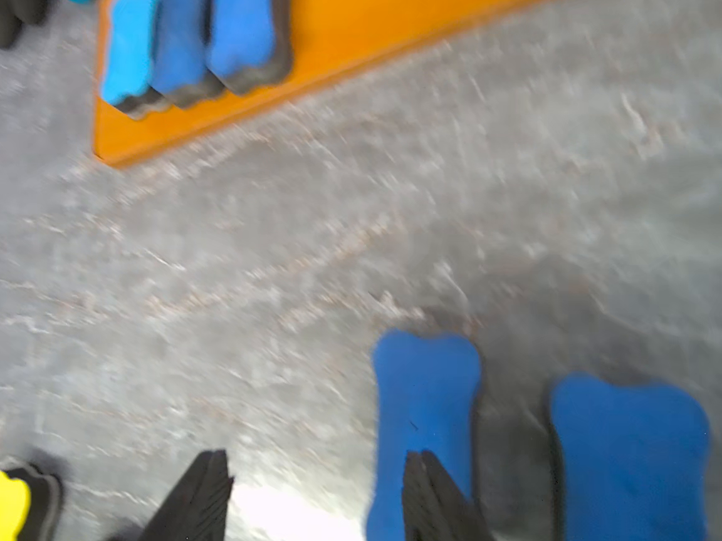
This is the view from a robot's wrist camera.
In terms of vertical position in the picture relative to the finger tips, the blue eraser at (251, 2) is further up.
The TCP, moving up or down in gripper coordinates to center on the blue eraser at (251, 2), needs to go 9.2 centimetres up.
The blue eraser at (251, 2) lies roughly 19.2 centimetres from the fingertips.
